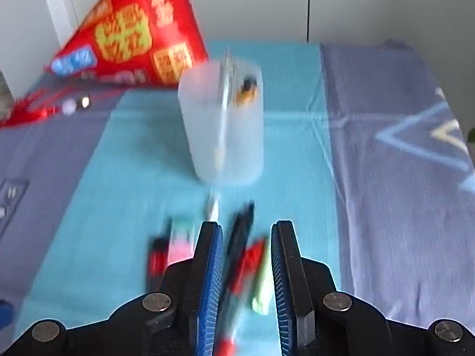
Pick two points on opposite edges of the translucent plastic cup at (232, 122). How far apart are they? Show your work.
Real size ≈ 6.4 cm
Edges: (184, 122), (263, 122)
Size in the image = 263 − 184 = 79 px
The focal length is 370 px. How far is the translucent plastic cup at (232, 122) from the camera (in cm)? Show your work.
Distance = focal length × real size / size in the image = 370 × 6.4 / 79 = 30.0 cm
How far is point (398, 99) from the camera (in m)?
0.42
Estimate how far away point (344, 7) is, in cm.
68.5
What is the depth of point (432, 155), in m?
0.35
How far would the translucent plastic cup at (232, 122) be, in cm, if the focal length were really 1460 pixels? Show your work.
Distance = focal length × real size / size in the image = 1460 × 6.4 / 79 = 118.3 cm
